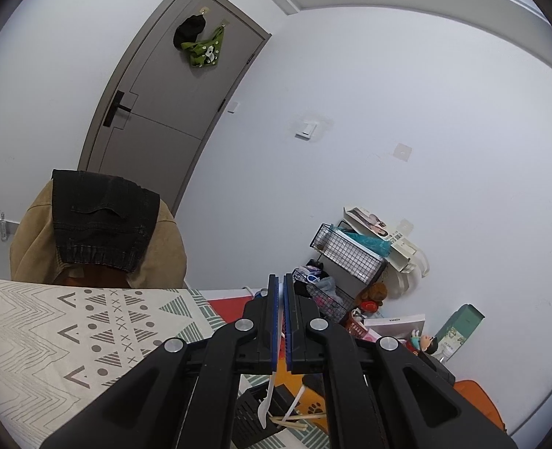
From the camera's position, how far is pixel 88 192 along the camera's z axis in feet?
1.303

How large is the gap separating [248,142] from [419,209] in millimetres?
1018

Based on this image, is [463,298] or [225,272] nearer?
[463,298]

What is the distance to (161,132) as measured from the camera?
4.352 feet

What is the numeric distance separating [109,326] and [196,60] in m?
1.509

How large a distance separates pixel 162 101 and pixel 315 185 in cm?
114.8

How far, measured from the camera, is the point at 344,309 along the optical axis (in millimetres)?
695

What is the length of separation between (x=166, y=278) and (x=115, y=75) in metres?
1.288

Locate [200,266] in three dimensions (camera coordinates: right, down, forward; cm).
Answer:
(-51.2, 28.6, 145.6)

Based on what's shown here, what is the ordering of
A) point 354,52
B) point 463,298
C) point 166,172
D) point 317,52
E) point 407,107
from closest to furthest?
point 463,298, point 407,107, point 354,52, point 317,52, point 166,172

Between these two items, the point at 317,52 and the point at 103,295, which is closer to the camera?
the point at 103,295

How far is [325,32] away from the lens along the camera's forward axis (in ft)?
3.448

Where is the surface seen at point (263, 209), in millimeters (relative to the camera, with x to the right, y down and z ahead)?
(-64, -80, 1167)

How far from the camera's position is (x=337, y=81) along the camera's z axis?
3.192 feet

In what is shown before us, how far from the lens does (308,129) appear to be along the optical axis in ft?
3.451

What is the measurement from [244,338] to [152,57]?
1.600m

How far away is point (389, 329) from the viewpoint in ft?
2.051

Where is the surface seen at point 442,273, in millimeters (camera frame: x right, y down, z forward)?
(586, 174, 625)

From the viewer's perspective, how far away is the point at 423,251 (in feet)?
2.236

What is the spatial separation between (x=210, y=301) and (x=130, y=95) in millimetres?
1338

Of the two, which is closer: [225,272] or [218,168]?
[225,272]

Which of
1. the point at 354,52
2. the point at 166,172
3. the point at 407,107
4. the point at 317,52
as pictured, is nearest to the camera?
the point at 407,107

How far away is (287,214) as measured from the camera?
1068 mm
